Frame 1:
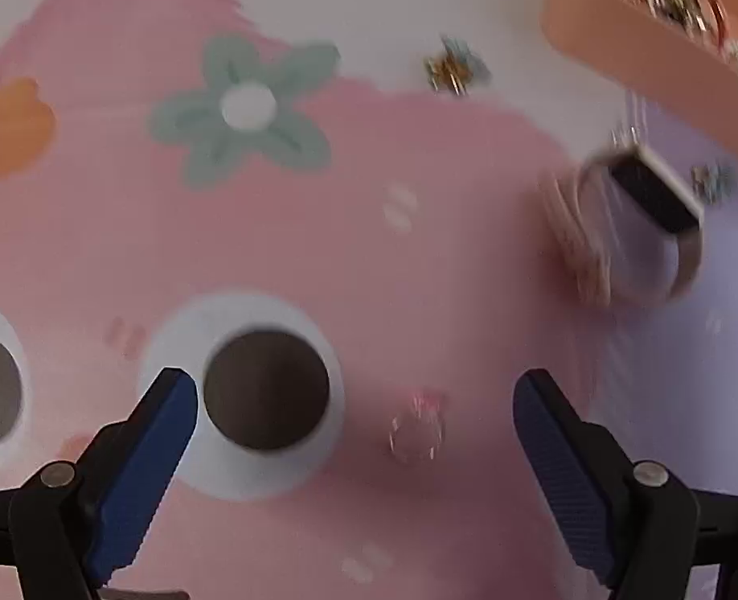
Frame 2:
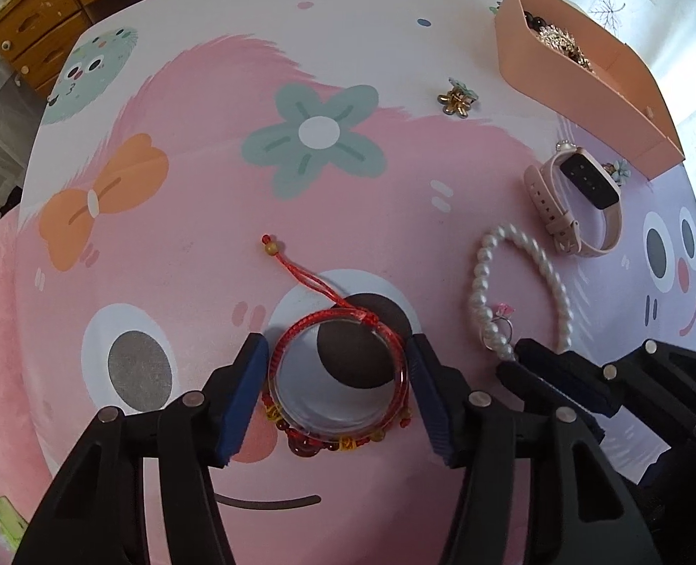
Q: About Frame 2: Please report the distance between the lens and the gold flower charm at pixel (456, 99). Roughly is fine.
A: ~150 mm
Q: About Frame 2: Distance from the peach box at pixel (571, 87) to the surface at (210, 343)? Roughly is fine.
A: ~266 mm
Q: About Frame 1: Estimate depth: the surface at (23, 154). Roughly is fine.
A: ~162 mm
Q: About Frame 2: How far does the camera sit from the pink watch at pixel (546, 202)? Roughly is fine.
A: ~137 mm
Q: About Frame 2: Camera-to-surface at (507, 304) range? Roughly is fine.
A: ~139 mm
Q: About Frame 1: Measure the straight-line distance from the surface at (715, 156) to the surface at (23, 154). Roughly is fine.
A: ~326 mm
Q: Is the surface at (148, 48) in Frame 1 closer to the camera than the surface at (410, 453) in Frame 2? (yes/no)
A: no
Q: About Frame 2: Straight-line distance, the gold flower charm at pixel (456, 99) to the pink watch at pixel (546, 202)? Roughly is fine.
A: ~79 mm
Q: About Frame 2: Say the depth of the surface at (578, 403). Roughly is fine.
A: ~96 mm
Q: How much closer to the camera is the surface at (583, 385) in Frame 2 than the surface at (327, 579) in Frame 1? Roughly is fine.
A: 53 mm
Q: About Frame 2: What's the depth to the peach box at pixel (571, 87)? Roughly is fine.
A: ~133 mm
